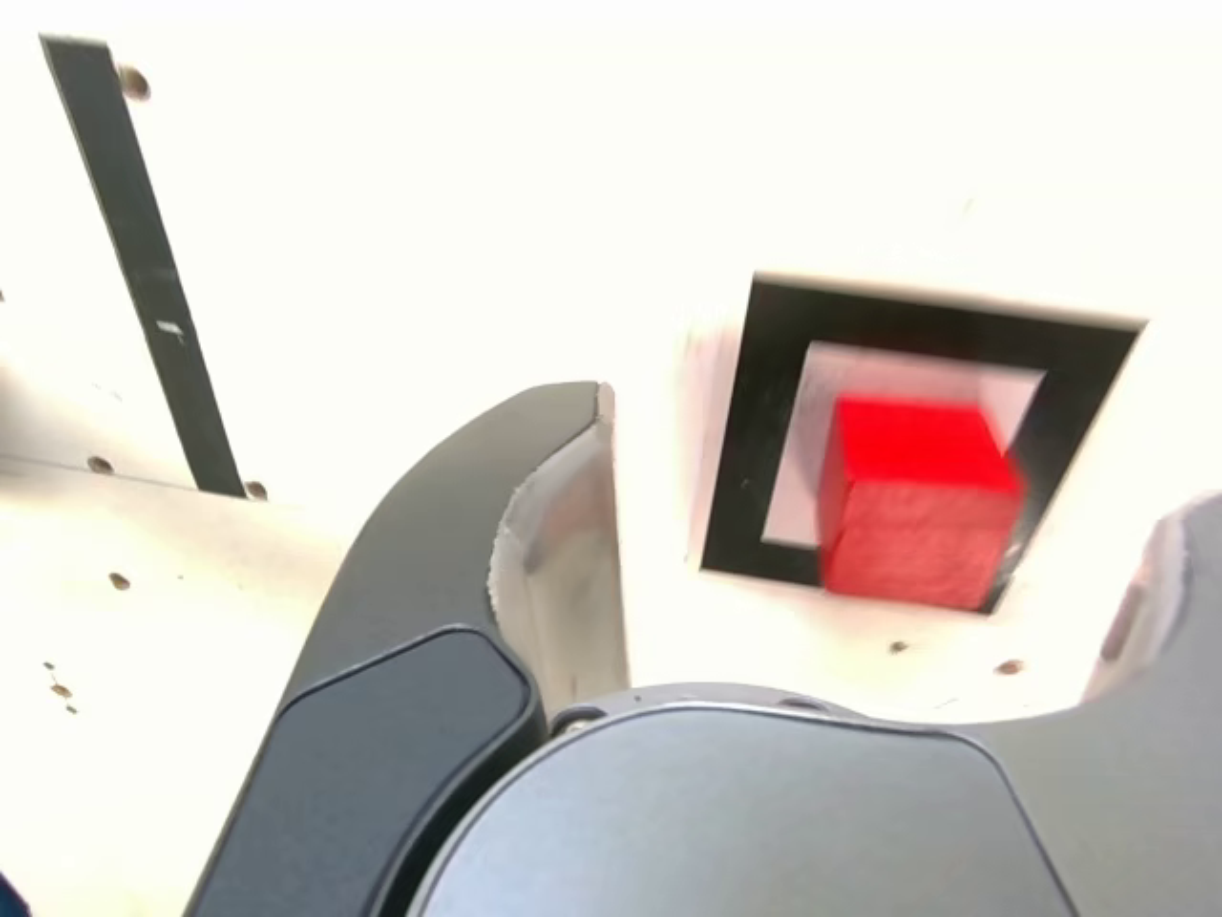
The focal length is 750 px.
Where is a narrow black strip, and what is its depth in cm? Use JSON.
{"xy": [144, 258], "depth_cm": 22.5}
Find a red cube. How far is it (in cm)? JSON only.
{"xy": [917, 501], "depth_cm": 17.9}
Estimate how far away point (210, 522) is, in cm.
28.8
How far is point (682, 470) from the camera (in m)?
0.23
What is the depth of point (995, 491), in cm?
17.4
